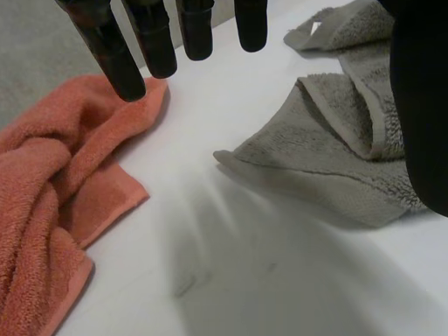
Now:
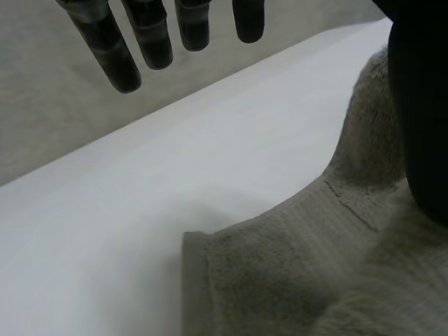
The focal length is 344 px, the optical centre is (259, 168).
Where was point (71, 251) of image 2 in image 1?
[258, 70]
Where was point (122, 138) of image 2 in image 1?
[272, 6]
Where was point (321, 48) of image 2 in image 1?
out of view
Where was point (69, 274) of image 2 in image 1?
[262, 80]
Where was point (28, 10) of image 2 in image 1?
out of view
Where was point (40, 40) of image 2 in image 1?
out of view
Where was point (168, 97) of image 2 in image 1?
out of view
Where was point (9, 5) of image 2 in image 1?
out of view
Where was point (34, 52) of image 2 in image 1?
out of view
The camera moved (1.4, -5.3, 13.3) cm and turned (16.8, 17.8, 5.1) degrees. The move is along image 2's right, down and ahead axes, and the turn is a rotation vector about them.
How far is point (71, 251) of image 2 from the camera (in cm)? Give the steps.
Same point in image 1: (258, 70)
Lens distortion: small
Corrected for the turn = (258, 70) rotated by (-16.8, -17.8, -5.1) degrees = (145, 177)
Parallax in x = 145 − 71 = 74 px
Pixels from centre = 145 − 259 = -114 px
Depth = (focal length × move right − pixels from centre × move ahead) ÷ parallax = (344 × 1.4 − (-114) × 13.3) ÷ 74 = (481.6 − (-1516.2)) ÷ 74 = 1997.8 ÷ 74 = 27.0 cm
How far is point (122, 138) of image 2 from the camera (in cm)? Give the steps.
Same point in image 1: (272, 6)
Lens distortion: small
Corrected for the turn = (272, 6) rotated by (-16.8, -17.8, -5.1) degrees = (156, 118)
Parallax in x = 156 − 122 = 34 px
Pixels from centre = 156 − 259 = -103 px
Depth = (focal length × move right − pixels from centre × move ahead) ÷ parallax = (344 × 1.4 − (-103) × 13.3) ÷ 34 = (481.6 − (-1369.9)) ÷ 34 = 1851.5 ÷ 34 = 54.5 cm
